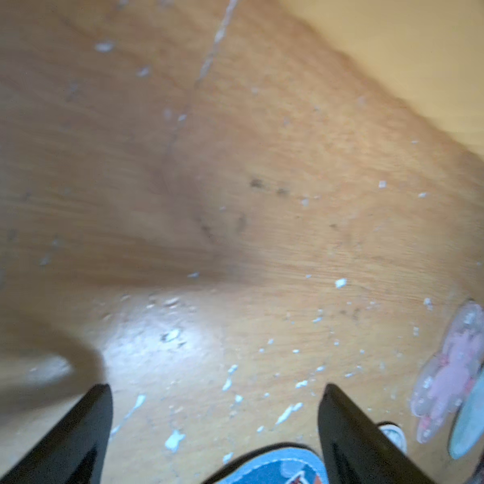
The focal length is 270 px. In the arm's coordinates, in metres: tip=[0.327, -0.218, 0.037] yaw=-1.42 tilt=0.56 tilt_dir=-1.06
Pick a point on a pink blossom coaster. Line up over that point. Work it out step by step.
Pink blossom coaster: pixel (448, 374)
Spot straight below the gripper: (175, 355)
Gap right in the image ≈ 0.305 m
Gap up in the image ≈ -0.132 m
Image right, in the arm's axes = (cos(yaw), sin(yaw)) = (cos(-1.42), sin(-1.42)) = (0.150, -0.989)
Image up, in the arm's axes = (-sin(yaw), cos(yaw)) = (0.989, 0.150)
Move = gap right · image right + gap up · image up = 0.305 · (0.150, -0.989) + (-0.132) · (0.989, 0.150) = (-0.085, -0.321) m
Target = tip + move = (0.327, -0.218) + (-0.085, -0.321) = (0.242, -0.539) m
Length of the move = √((-0.085)² + (-0.321)²) = 0.332 m
Lined up to begin with (within 0.02 m)? 0.332 ≥ 0.02, so no
